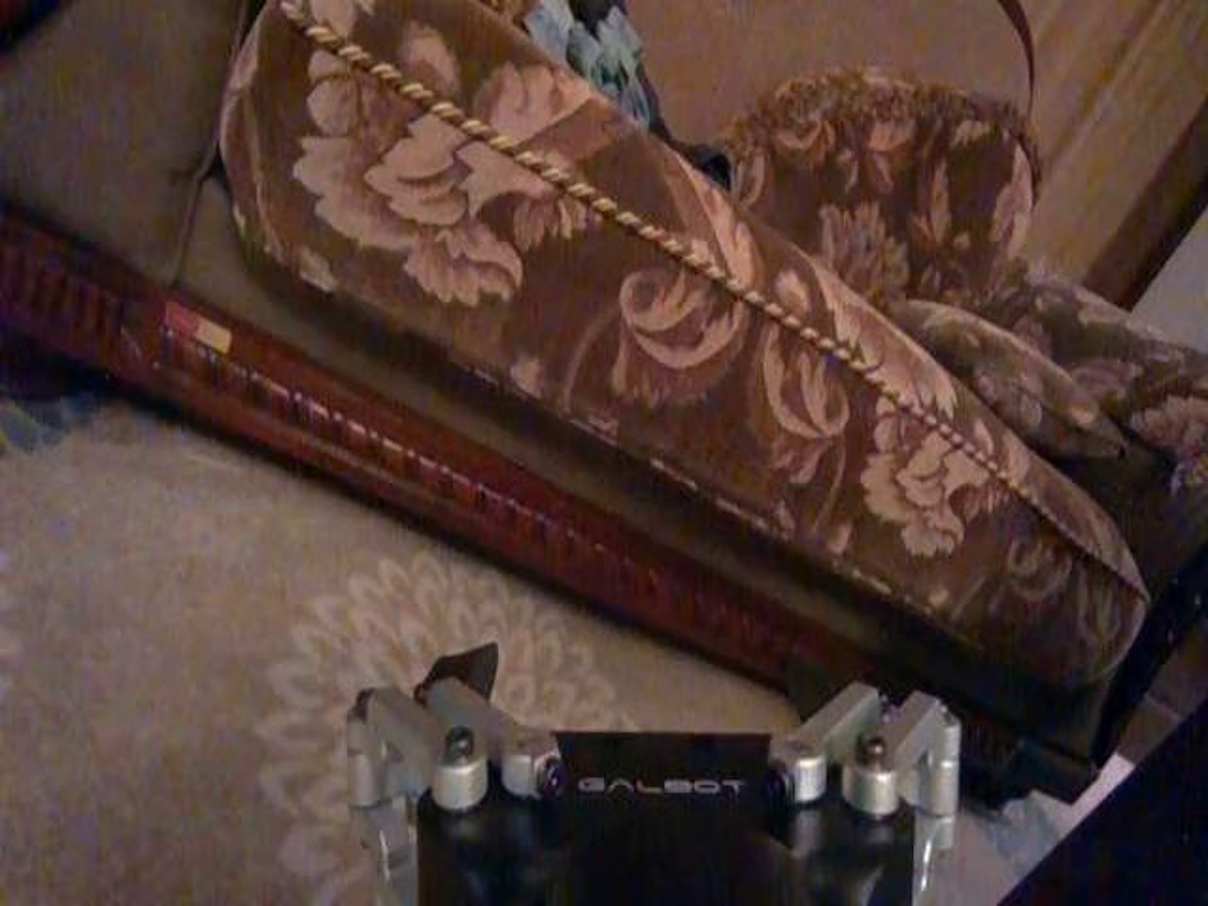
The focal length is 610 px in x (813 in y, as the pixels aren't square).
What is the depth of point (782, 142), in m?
1.184
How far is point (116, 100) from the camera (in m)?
0.500
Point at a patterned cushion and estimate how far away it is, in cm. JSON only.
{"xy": [480, 202], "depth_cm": 51.7}
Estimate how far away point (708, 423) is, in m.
0.627
